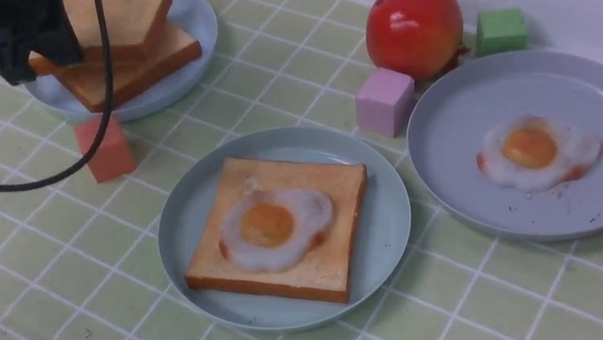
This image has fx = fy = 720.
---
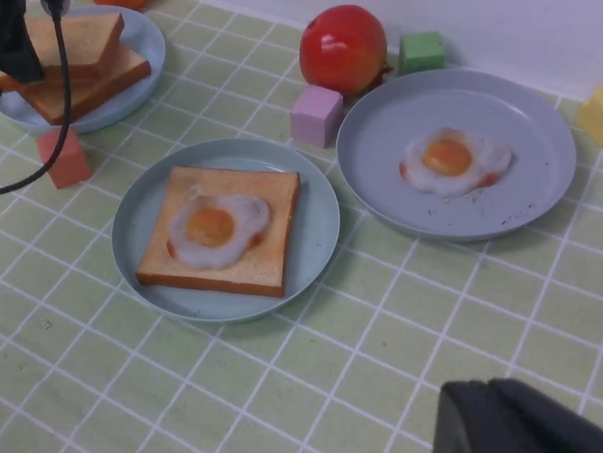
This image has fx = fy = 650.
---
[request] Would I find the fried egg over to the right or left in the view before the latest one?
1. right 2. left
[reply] 1.
